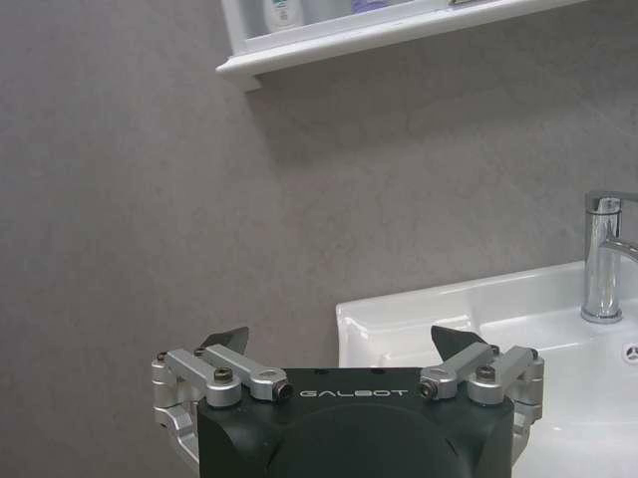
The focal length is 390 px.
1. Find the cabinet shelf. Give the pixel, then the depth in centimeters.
(x=400, y=29), 48 cm
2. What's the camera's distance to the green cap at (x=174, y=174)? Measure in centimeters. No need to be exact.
I'd need a view that shows the green cap, and this one doesn't.
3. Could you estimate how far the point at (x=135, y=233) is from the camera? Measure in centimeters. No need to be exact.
67 cm, roughly.
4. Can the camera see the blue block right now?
Nope
